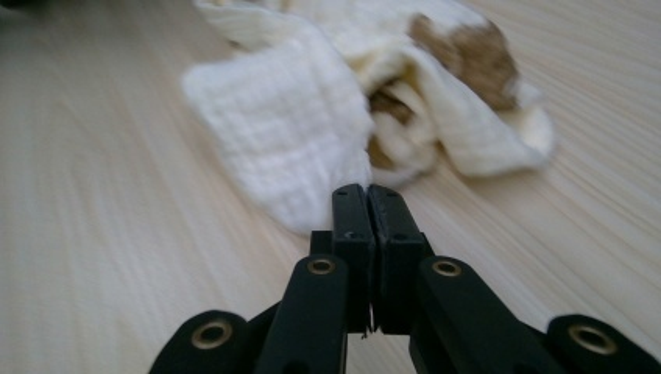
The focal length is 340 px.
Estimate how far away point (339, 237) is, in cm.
7.7
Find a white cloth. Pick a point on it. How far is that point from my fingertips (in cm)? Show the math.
Where the fingertips would meet: at (356, 206), depth ≈ 11.2 cm
White cloth: at (278, 100), depth ≈ 14.3 cm
Forward = object depth − fingertip depth = 14.3 − 11.2 = 3.1 cm
Right of the fingertips ≈ -3.1 cm
Down from the fingertips ≈ -4.3 cm
Straight-line distance = √(forward² + right² + down²) = √(3.1² + (-3.1)² + (-4.3)²) = 6.1 cm
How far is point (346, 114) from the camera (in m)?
0.136
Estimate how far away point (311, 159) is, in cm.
13.8
